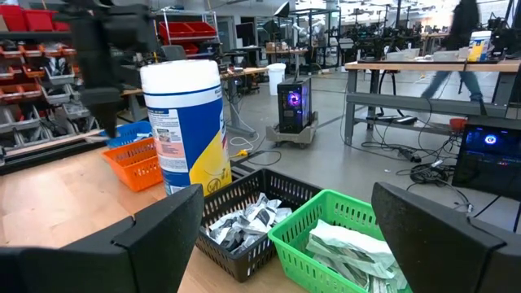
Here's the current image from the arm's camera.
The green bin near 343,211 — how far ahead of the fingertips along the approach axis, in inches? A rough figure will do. about 7 inches
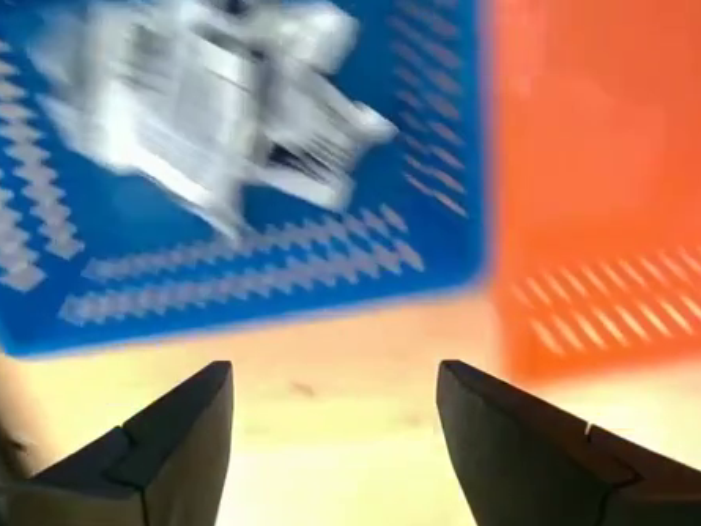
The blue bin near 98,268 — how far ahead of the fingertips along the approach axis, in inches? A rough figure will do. about 3 inches
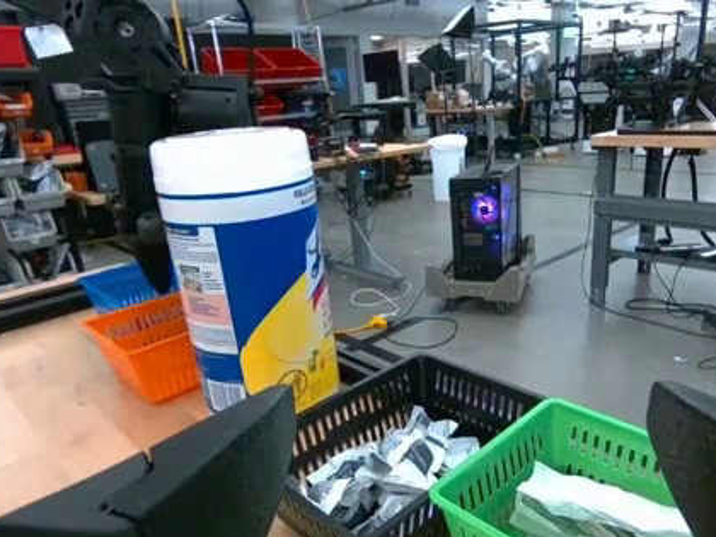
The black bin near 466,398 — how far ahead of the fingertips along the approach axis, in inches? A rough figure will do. about 9 inches
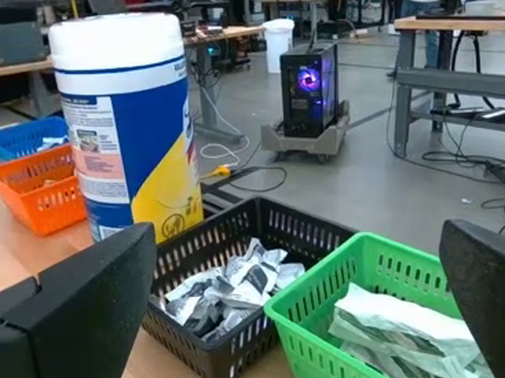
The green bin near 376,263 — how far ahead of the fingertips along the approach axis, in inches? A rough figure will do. about 7 inches
